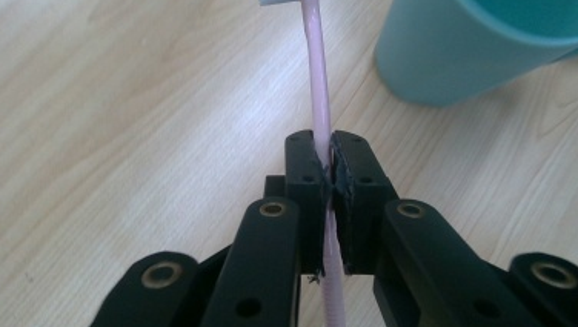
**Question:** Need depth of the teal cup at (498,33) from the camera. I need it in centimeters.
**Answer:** 12.2 cm

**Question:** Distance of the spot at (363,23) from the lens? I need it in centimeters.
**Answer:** 23.0 cm

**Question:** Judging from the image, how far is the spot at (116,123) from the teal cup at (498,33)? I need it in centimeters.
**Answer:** 20.8 cm

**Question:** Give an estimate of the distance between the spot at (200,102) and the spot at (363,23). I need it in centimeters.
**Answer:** 12.3 cm

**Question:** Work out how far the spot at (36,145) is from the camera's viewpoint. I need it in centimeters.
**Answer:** 20.6 cm

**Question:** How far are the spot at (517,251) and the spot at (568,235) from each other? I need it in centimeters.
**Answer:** 3.8 cm

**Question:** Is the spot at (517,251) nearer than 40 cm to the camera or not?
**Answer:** Yes

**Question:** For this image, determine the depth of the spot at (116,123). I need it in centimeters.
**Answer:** 21.1 cm

